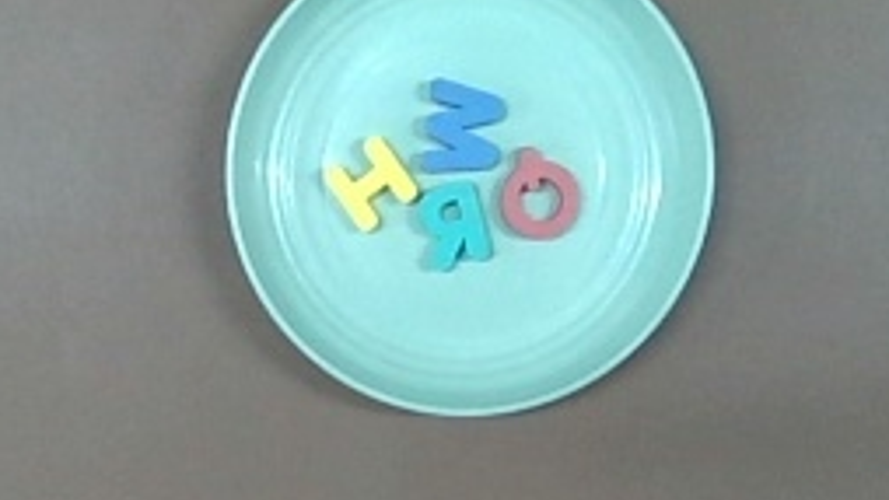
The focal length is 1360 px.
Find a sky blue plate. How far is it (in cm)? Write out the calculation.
Pixel: (512, 12)
Edge pixels: (229, 169), (712, 169)
Apparent size = 712 - 229 = 483 px
True size: about 19.9 cm
Distance from the camera = focal length * true size / apparent size = 1360 * 19.9 / 483 = 56.0 cm
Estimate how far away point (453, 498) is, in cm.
60.0
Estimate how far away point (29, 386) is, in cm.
59.7
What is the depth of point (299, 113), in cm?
56.8
